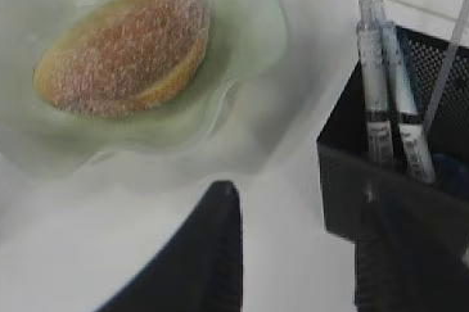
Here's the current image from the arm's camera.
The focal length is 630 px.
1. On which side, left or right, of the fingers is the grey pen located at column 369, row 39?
Right.
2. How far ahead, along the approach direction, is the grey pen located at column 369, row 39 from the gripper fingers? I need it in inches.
6.1 inches.
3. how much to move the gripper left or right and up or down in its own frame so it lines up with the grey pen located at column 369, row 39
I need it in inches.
Right 1.4 inches, then down 1.2 inches.
